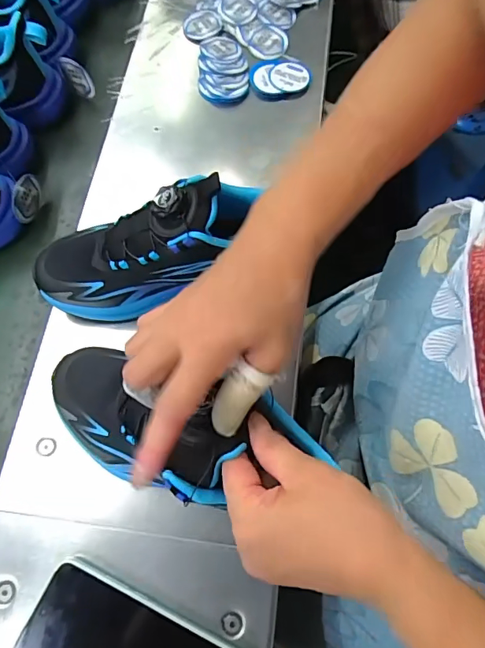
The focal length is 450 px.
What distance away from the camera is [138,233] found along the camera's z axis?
35.4 centimetres

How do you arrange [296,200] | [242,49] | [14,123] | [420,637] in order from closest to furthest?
[420,637] < [296,200] < [14,123] < [242,49]

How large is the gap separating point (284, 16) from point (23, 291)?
458 mm

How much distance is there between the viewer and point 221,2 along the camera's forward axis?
0.562 m

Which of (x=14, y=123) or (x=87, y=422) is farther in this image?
(x=14, y=123)

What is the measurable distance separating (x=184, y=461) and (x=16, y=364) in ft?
0.776

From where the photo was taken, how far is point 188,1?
0.582m

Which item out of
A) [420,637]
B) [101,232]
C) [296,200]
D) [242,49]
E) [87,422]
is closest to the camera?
[420,637]

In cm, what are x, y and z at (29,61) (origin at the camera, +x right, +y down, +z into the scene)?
(-22.6, -27.8, 47.8)

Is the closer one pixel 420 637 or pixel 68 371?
pixel 420 637

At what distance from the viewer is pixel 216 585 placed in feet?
1.171

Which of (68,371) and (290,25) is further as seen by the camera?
(290,25)

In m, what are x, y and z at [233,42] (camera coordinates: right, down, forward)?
(-0.011, -0.342, 0.548)

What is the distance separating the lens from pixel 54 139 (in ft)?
1.754

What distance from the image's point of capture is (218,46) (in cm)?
54.4

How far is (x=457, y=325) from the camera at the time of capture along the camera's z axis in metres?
0.218

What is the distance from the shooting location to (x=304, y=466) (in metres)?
0.246

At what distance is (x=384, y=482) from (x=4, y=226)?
42.5 cm

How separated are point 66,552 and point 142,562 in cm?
6.0

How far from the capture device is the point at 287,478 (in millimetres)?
244

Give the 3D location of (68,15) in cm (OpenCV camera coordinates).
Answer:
(-21.3, -37.7, 55.1)

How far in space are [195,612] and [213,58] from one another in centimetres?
56.0

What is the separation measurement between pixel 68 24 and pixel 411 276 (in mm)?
542
